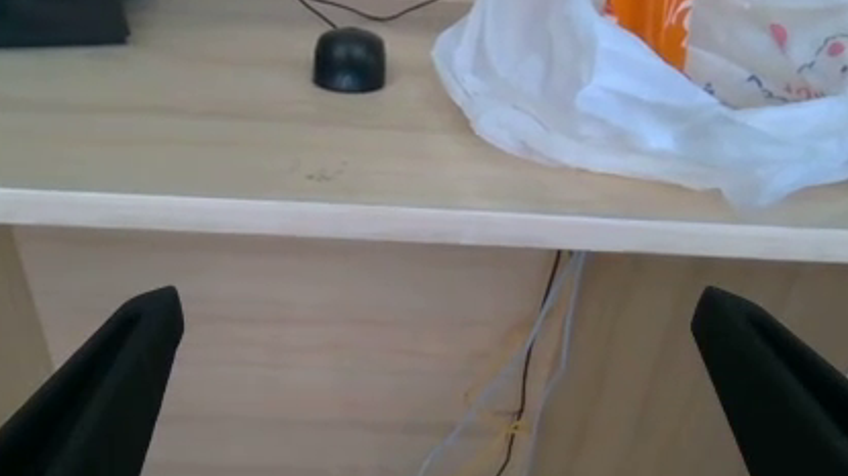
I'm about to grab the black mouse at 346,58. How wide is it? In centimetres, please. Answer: Roughly 4.8 cm.
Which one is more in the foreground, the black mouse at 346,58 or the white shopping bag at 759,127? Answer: Pretty sure it's the white shopping bag.
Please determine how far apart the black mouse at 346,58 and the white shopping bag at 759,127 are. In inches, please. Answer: I get 10.7 in.
